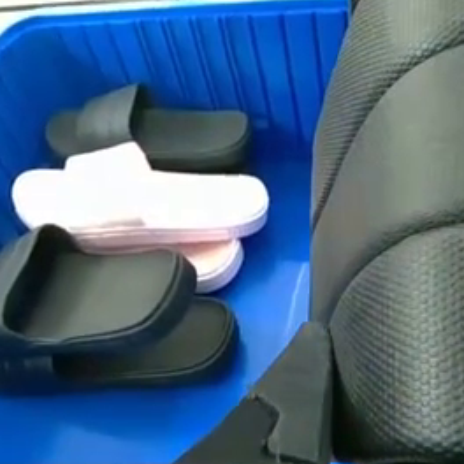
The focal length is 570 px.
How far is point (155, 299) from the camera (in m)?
0.416
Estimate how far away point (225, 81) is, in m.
0.615
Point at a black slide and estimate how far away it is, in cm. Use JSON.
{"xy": [188, 139], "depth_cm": 60.7}
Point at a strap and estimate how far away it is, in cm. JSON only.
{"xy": [108, 118], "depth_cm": 60.0}
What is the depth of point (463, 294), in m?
0.070
